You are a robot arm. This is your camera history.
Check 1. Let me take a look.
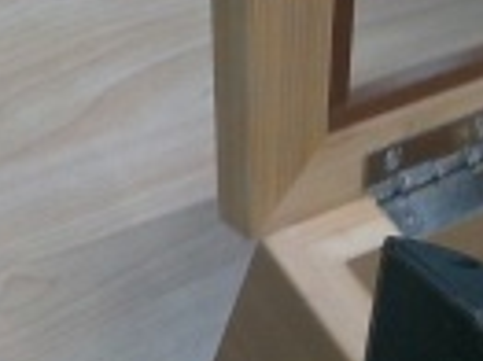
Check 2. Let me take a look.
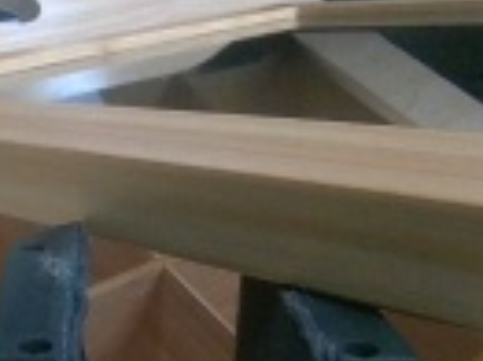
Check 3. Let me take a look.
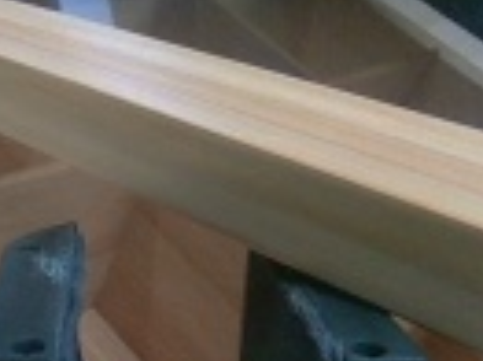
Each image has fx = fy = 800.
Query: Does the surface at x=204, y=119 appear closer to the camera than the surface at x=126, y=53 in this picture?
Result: Yes
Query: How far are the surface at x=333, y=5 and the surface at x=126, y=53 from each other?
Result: About 18.3 centimeters.
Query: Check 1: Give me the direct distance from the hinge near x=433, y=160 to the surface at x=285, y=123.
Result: Roughly 4.4 centimeters in a straight line.
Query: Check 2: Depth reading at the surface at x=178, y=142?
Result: That's 10.1 centimeters.
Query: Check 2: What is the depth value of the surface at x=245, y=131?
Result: Looks like 10.3 centimeters.
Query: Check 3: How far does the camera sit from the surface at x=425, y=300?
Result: I'd say 7.8 centimeters.
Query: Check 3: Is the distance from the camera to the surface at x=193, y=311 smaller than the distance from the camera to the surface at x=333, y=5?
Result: Yes
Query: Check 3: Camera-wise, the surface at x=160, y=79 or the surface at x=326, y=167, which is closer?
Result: The surface at x=326, y=167 is closer.
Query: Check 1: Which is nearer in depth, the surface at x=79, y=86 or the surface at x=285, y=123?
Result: That would be the surface at x=285, y=123.
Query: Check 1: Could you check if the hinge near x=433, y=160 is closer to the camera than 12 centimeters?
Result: No
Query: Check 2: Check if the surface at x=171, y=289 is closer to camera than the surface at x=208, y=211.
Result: No
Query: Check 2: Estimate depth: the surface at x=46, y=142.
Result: The camera is 11.0 centimeters from the surface at x=46, y=142.
